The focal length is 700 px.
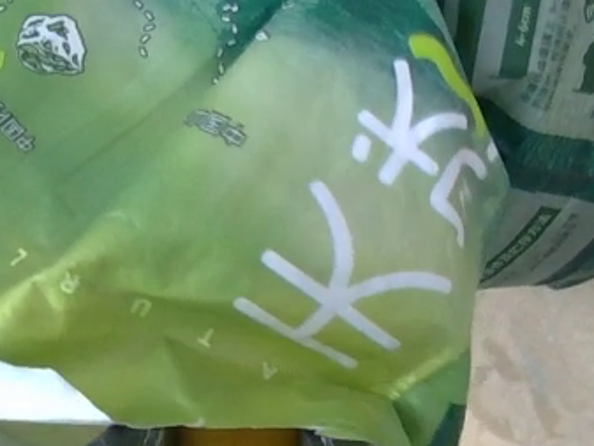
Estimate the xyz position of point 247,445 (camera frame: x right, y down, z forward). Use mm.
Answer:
(-8, 36, 109)

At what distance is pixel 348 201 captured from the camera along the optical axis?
114 millimetres

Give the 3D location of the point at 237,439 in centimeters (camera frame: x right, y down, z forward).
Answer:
(-1.0, 3.5, 10.9)

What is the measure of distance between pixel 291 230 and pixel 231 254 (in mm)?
10

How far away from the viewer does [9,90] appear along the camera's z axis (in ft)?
0.429

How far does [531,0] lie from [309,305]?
0.082m

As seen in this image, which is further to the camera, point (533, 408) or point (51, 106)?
point (533, 408)

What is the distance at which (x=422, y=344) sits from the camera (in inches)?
4.53

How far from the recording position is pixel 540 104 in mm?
154

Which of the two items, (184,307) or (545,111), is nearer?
(184,307)

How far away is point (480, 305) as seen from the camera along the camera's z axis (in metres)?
0.263

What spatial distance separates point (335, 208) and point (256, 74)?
2.6 cm

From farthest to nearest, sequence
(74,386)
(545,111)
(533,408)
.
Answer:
(533,408) → (545,111) → (74,386)

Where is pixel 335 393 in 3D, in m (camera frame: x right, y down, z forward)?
(0.006, 0.028, 0.111)

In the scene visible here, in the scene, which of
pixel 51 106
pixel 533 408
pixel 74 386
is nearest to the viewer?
pixel 74 386

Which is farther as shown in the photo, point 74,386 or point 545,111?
point 545,111

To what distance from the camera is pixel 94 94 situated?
12.8 centimetres

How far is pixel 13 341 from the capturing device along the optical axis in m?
0.103

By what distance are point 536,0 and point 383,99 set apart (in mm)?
49

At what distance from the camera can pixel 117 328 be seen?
0.348 feet

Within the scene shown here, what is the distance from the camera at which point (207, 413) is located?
0.102 meters

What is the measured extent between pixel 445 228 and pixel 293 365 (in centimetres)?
3.4
